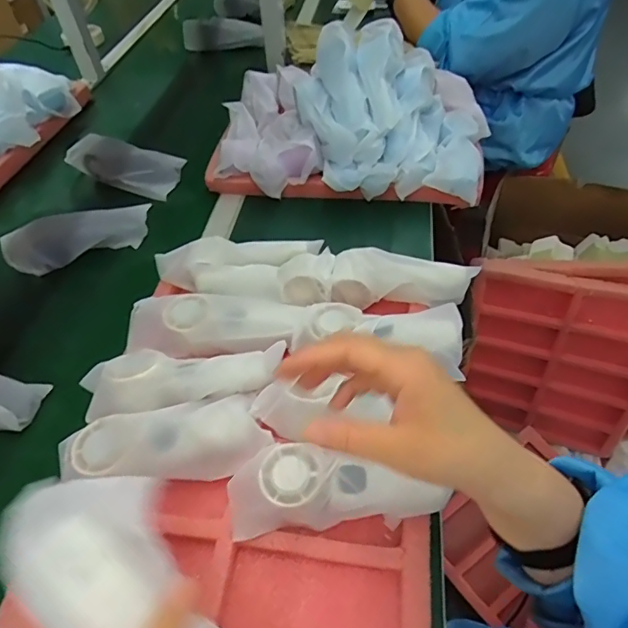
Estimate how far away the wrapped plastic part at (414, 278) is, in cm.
53.8
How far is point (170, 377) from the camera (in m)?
0.441
